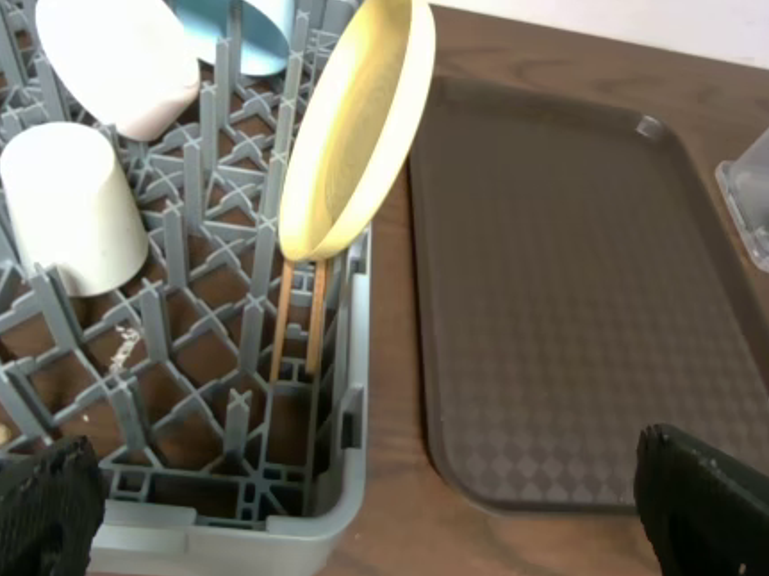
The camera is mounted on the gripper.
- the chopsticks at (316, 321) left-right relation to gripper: left
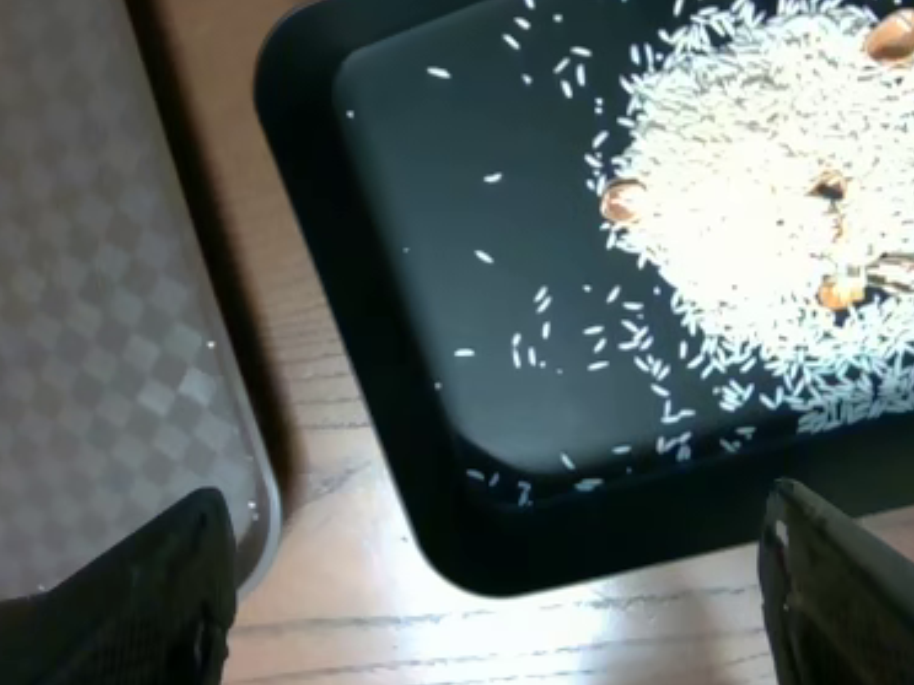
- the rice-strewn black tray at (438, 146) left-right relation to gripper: left
